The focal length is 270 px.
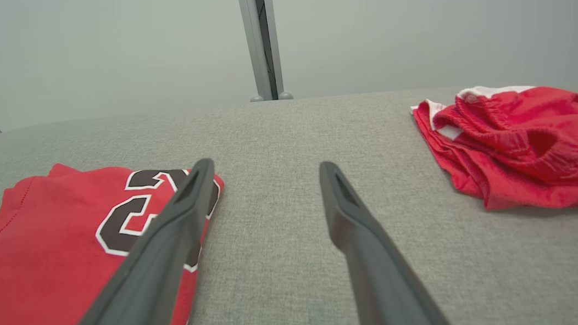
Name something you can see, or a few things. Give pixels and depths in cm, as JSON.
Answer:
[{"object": "folded garment", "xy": [40, 255], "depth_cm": 16.5}, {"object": "crumpled red cloth", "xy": [523, 140], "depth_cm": 19.7}]

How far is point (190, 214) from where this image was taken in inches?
3.09

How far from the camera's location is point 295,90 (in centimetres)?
70.9

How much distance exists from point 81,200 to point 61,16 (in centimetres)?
71.0

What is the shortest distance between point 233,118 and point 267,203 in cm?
18.6

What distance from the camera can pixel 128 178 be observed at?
8.01 inches

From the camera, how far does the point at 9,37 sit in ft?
2.115

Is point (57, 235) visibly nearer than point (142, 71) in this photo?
Yes

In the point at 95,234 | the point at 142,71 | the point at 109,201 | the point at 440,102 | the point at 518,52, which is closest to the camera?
the point at 95,234

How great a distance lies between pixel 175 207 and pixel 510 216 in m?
0.222

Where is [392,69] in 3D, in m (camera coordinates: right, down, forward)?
(0.246, -0.223, 0.651)

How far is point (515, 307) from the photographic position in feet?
0.498

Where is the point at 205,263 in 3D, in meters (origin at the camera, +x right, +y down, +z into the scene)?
(-0.059, 0.071, 0.188)

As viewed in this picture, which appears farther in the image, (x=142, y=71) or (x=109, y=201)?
(x=142, y=71)

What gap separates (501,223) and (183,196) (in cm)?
21.1

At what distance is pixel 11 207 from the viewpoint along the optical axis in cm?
22.3

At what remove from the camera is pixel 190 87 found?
28.03 inches

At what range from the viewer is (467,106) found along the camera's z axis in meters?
0.254
